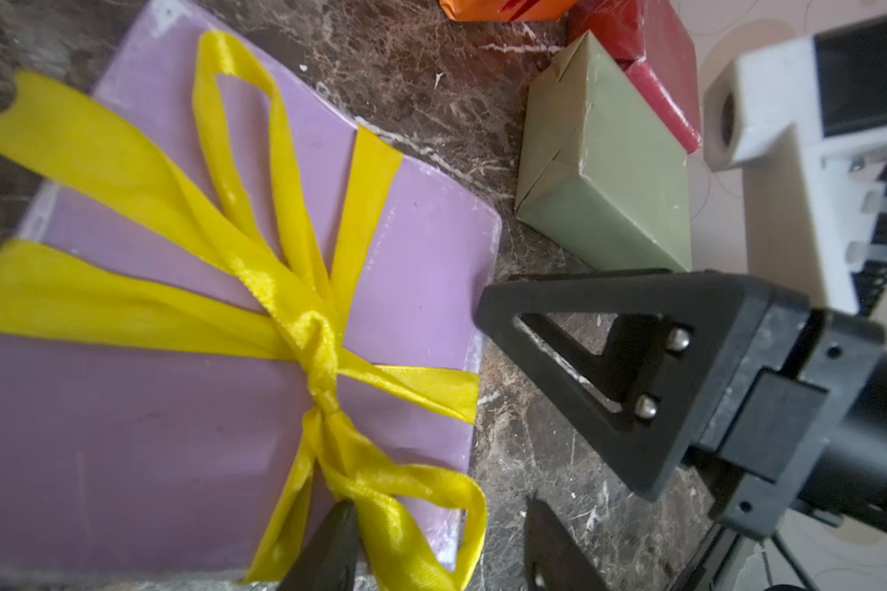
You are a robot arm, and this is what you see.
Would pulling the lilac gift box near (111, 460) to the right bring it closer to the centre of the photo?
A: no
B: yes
B
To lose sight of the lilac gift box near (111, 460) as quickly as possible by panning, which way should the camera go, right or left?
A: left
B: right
B
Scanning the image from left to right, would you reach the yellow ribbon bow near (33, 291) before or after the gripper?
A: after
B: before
B
